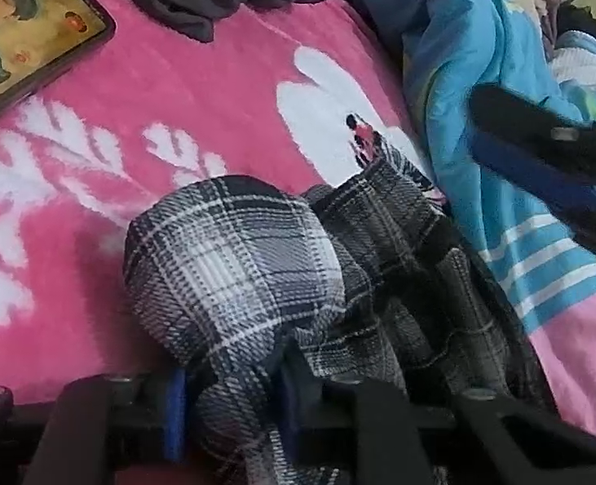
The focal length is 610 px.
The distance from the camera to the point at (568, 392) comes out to 0.40 meters.
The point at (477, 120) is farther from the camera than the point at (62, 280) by 0.06 meters.
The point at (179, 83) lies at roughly 0.26 meters from the camera.
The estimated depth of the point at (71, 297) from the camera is 0.14 meters.
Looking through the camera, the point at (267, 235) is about 0.14 meters away.
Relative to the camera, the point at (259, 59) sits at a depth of 0.35 meters.
